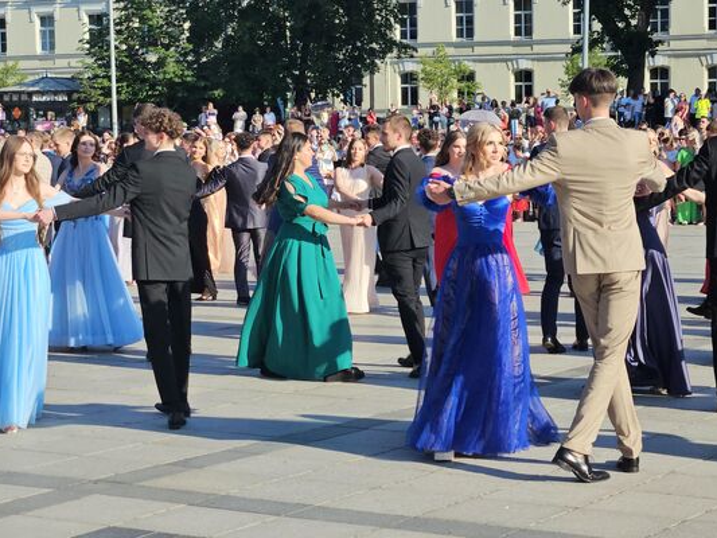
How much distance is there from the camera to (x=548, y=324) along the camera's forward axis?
519 inches

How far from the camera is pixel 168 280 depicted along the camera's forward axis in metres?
9.96

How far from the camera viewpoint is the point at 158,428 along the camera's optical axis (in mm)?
9972

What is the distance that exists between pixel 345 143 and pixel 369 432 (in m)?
25.7

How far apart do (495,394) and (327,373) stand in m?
3.21

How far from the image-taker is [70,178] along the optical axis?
14.5 meters

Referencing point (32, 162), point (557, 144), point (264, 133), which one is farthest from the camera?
point (264, 133)

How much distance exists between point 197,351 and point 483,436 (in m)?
5.24

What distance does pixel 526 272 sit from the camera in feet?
66.6

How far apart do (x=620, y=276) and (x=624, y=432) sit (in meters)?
0.80

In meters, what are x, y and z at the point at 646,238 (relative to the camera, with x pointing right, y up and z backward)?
(1.93, 0.20, -11.16)

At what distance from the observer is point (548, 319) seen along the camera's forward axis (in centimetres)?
1318

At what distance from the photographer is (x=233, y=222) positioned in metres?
17.6

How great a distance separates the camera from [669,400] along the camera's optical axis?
10.7 metres

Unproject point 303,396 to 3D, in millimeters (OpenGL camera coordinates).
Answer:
(-369, -850, -11147)

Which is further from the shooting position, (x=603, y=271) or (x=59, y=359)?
(x=59, y=359)

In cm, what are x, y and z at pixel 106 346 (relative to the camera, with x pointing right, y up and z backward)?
(-207, -64, -1370)

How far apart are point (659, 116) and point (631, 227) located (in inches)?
1467

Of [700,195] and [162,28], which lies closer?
[700,195]

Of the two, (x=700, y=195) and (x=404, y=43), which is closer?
(x=700, y=195)

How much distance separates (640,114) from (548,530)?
127 ft

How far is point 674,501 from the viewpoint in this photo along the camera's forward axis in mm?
7759

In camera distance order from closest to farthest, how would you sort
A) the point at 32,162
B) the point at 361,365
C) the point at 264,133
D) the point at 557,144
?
the point at 557,144 → the point at 32,162 → the point at 361,365 → the point at 264,133
